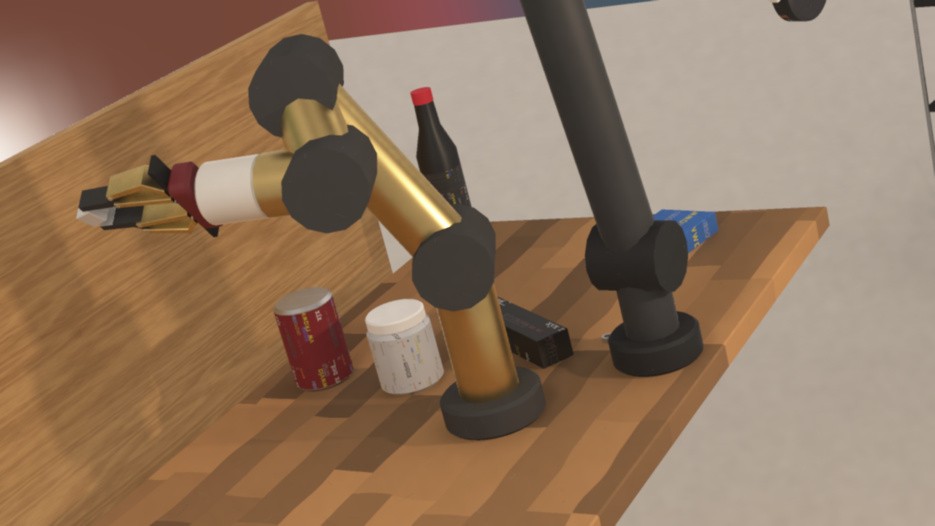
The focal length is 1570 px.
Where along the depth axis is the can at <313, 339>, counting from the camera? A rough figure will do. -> 6 feet.
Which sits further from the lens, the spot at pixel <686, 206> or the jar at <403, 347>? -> The spot at pixel <686, 206>.
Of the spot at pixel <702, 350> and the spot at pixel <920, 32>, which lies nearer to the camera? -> The spot at pixel <702, 350>.
